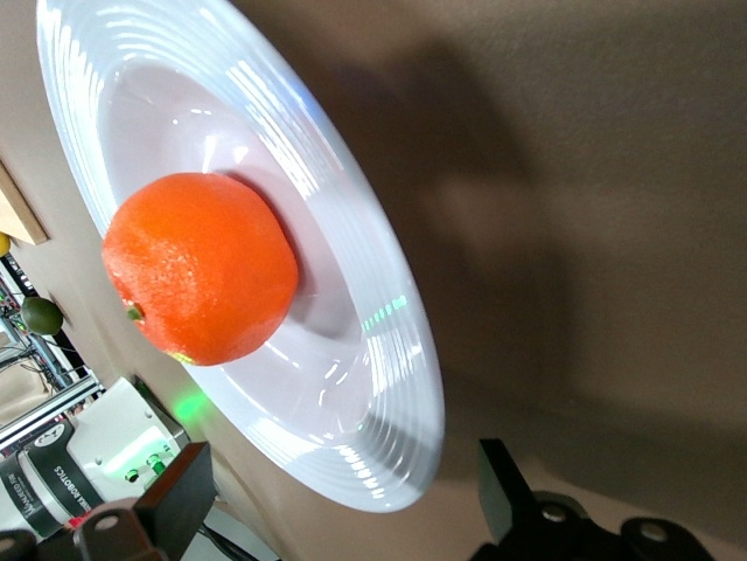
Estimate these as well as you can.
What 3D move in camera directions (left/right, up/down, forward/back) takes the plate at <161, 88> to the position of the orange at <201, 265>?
right 16 millimetres, then down 61 millimetres, then back 6 millimetres
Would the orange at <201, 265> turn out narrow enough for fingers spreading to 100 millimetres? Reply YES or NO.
YES
